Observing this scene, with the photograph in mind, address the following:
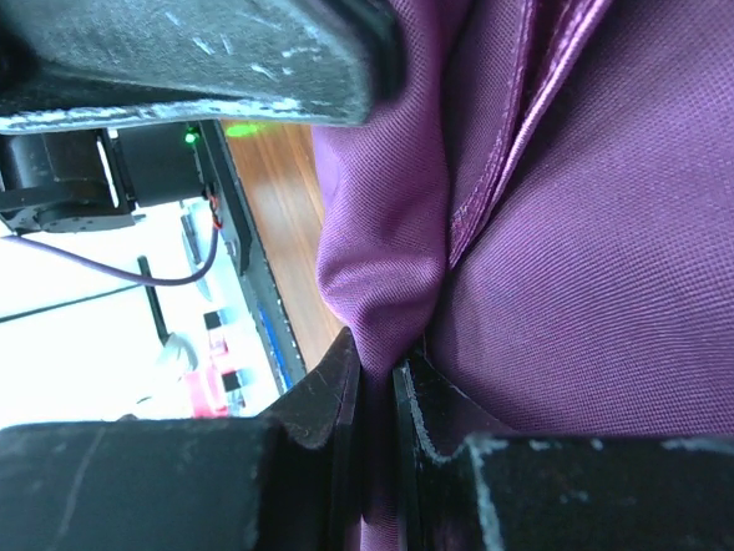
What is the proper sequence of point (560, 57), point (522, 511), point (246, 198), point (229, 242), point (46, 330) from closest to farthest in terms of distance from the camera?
point (522, 511)
point (560, 57)
point (246, 198)
point (229, 242)
point (46, 330)

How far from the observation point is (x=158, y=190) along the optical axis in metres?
0.380

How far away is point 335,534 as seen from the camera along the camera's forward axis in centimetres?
6.4

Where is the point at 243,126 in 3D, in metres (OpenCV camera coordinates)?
(-0.072, -0.087, 0.289)

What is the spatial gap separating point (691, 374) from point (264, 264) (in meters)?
0.295

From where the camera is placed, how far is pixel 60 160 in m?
0.331

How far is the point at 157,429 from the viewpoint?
34 mm

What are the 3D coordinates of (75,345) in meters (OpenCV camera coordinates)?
(-1.239, 0.299, 2.112)

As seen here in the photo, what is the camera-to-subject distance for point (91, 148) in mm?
352

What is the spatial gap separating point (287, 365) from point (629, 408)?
0.302m

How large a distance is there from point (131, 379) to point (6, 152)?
6.599 ft

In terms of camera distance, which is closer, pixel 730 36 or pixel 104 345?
pixel 730 36

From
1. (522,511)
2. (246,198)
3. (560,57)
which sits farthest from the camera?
(246,198)

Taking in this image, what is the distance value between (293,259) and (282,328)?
3.60 inches

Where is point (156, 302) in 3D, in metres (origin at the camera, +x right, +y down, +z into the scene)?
(-0.932, 0.119, 2.200)

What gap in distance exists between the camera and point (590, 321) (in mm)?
77

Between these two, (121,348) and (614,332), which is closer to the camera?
(614,332)

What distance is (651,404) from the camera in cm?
7.1

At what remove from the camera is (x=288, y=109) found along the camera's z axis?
76 mm

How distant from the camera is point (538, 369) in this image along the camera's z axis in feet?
0.295

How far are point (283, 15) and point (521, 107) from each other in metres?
0.039

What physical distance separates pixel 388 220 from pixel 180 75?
4.3 cm

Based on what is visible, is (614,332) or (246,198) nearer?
(614,332)
